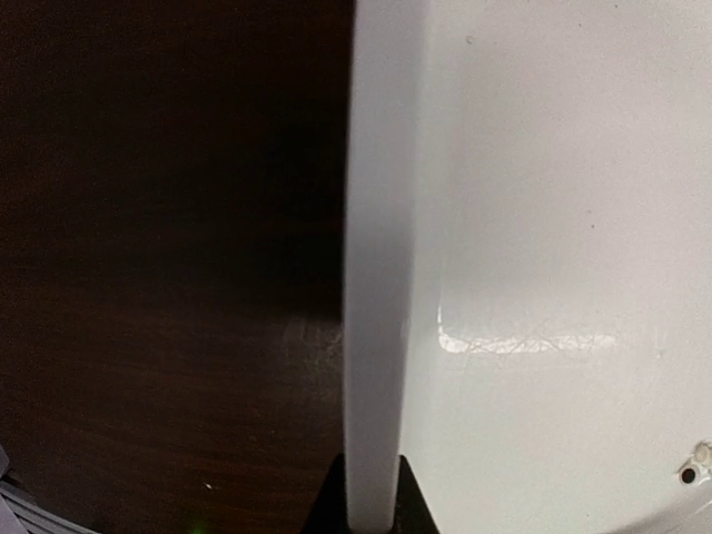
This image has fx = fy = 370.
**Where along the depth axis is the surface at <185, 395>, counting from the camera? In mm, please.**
148 mm

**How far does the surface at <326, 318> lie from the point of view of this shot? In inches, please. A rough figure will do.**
5 in

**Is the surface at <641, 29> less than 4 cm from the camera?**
no

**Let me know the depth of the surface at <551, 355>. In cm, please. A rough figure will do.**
13 cm

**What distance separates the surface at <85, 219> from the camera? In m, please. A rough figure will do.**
0.12 m

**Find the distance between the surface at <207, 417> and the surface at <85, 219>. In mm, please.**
102 mm

